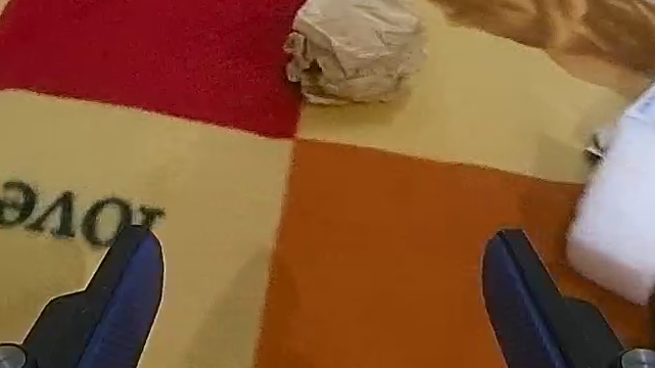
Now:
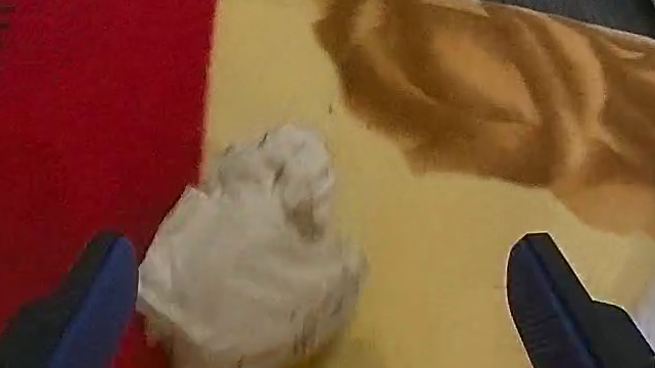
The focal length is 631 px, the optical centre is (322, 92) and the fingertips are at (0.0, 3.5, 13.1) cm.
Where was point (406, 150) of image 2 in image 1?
[447, 14]
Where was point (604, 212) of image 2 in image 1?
[584, 69]
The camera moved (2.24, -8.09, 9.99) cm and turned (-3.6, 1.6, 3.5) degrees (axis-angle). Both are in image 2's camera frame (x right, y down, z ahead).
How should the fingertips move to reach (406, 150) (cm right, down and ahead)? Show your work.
In image 1: (447, 14)
Lens distortion: small
Without the rotation = (447, 14) rotated by (3.6, -1.6, -3.5) degrees = (424, -33)
Parallax in y = -33 − 150 = -183 px
Pixels from centre = -33 − 92 = -125 px
Depth = (focal length × move down − pixels from centre × move ahead) ÷ parallax = (631 × (-8.09) − (-125) × 9.99) ÷ (-183) = (-5104.79 − (-1248.75)) ÷ (-183) = -3856.04 ÷ (-183) = 21.1 cm
Right of the camera = (x − centre x) × depth ÷ focal length = (406 − 322) × 21.1 ÷ 631 = 2.8 cm
Down from the camera = (y − centre y) × depth ÷ focal length = (150 − 92) × 21.1 ÷ 631 = 1.9 cm
Offset = (right, down, depth) − fingertips = (2.8, 1.9, 21.1) − (0.0, 3.5, 13.1) = (2.8, -1.6, 8.0) cm
Between the fingers? no
